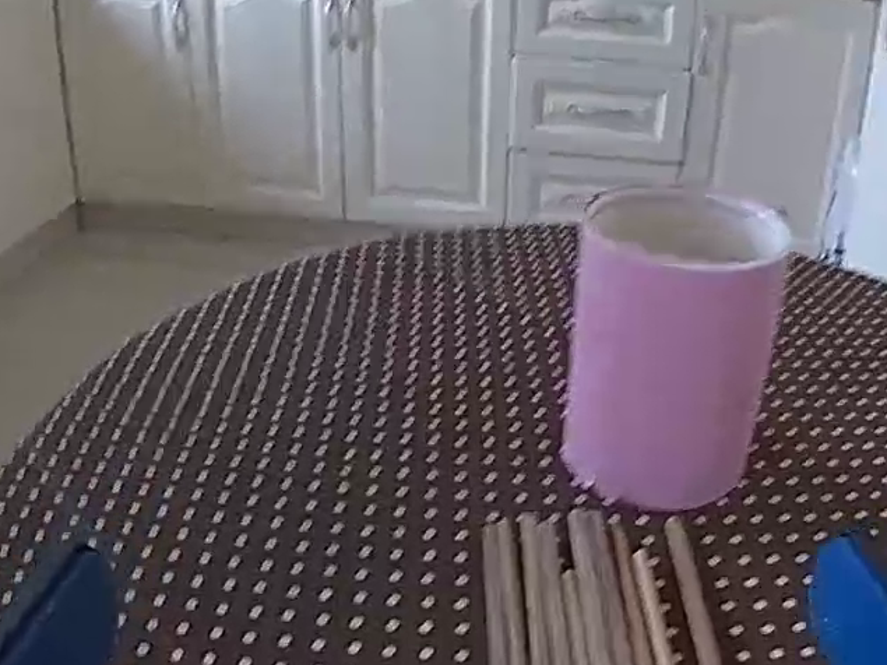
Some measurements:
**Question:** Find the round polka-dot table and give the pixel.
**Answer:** (264, 498)

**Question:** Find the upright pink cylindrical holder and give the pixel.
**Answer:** (669, 352)

